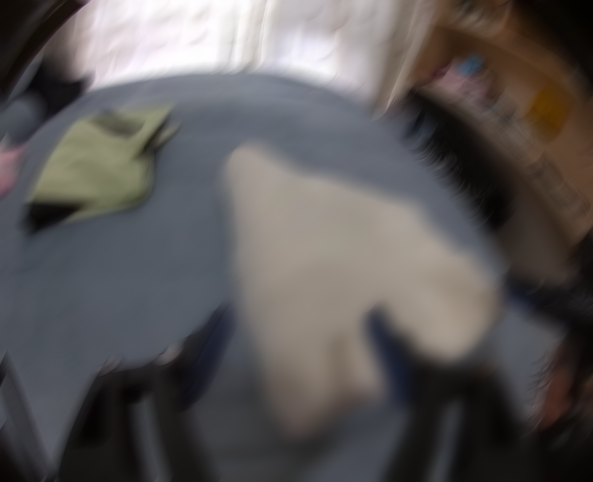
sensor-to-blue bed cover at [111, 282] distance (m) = 0.196
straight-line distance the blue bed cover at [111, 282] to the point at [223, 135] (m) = 0.355
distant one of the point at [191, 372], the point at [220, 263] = point at [220, 263]
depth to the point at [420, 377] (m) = 0.062
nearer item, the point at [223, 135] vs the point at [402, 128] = point at [223, 135]
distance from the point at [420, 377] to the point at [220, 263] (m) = 0.232
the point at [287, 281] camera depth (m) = 0.182
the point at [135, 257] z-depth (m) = 0.223
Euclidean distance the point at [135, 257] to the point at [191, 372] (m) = 0.224
